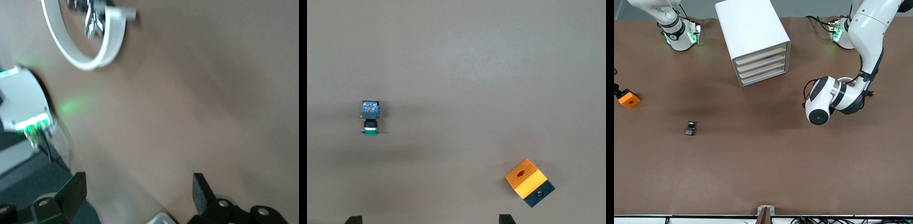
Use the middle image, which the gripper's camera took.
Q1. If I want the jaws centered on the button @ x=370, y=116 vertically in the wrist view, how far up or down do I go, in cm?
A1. up 5.9

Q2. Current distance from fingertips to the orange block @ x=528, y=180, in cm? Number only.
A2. 40.0

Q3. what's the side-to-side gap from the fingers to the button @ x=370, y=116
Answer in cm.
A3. left 15.4

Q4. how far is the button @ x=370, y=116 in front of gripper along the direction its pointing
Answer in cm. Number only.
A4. 36.1

